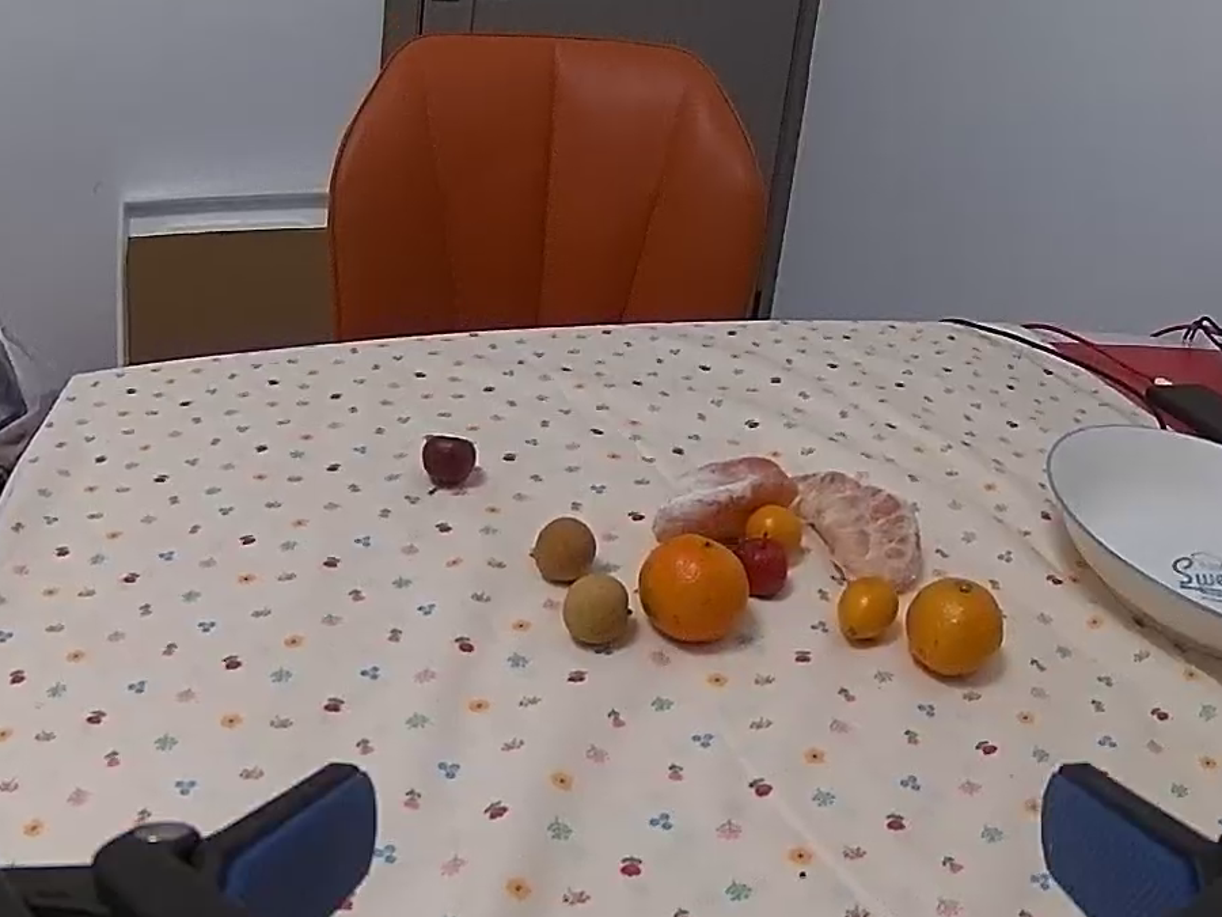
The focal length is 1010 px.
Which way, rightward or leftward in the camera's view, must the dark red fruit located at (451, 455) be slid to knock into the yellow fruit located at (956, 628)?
Rightward.

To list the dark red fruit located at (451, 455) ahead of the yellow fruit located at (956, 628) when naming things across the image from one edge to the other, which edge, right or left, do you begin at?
Left.

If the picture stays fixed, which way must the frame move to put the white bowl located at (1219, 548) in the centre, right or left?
Right.

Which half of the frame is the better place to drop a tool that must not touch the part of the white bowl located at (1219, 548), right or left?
Left.

